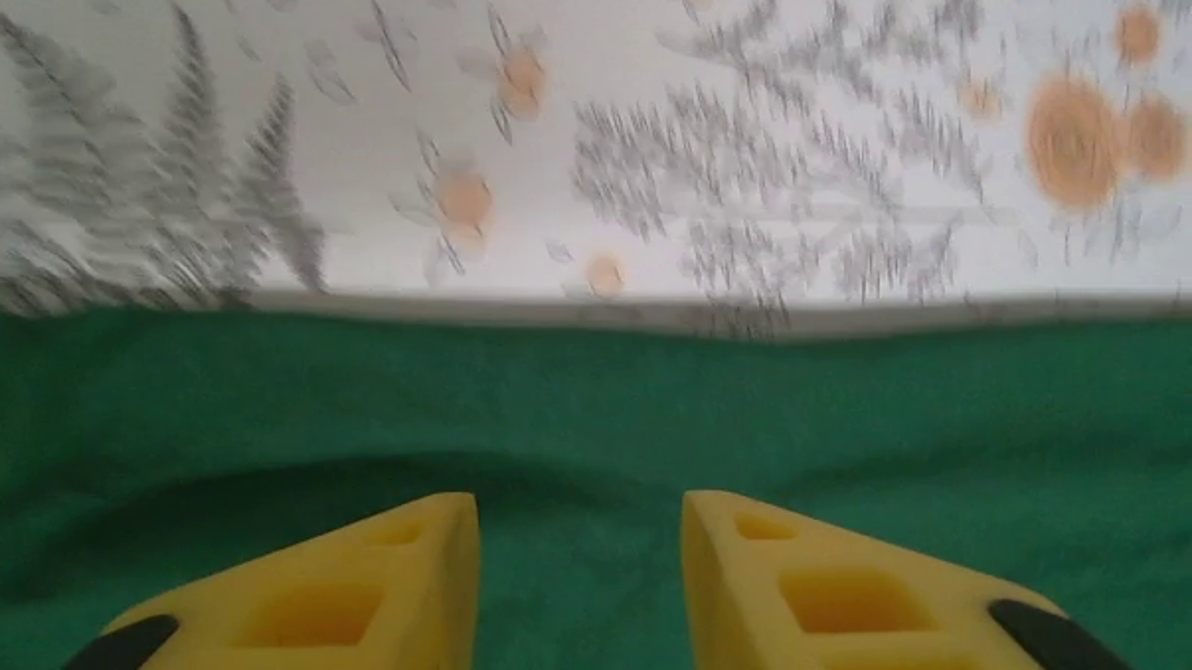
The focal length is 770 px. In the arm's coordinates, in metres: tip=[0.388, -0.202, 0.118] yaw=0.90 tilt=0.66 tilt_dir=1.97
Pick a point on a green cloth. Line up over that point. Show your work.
Green cloth: at (121, 455)
Going straight down, the gripper lands at: (442, 435)
Error right in the picture ≈ -0.067 m
Error up in the picture ≈ -0.001 m
Picture right, in the arm's axes = (cos(yaw), sin(yaw)) = (cos(0.90), sin(0.90)) = (0.622, 0.783)
Picture up, in the arm's axes = (-sin(yaw), cos(yaw)) = (-0.783, 0.622)
Move = error right × picture right + error up × picture up = -0.067 × (0.622, 0.783) + (-0.001) × (-0.783, 0.622) = (-0.041, -0.053) m
Target = tip + move = (0.388, -0.202) + (-0.041, -0.053) = (0.347, -0.255) m
Length of the move = √((-0.041)² + (-0.053)²) = 0.067 m
Lined up already (within 0.02 m)? 0.067 ≥ 0.02, so no
